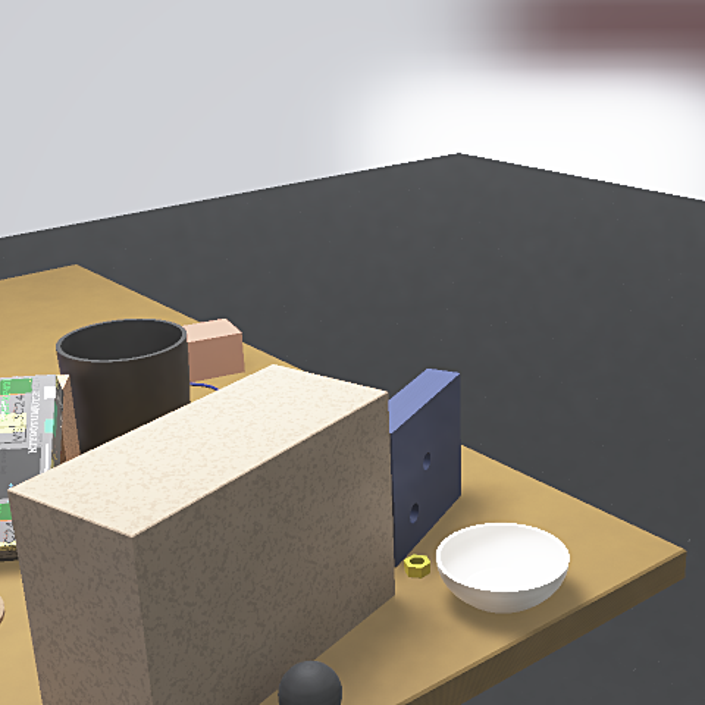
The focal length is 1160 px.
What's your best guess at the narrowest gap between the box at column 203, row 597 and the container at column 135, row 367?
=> roughly 242 millimeters
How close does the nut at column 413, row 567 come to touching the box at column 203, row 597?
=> roughly 28 millimeters
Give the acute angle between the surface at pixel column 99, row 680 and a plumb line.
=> roughly 0°
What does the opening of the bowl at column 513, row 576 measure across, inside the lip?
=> roughly 98 millimeters
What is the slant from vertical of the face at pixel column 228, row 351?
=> roughly 0°
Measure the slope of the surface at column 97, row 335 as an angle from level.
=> roughly 89°
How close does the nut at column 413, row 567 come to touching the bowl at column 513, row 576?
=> roughly 21 millimeters
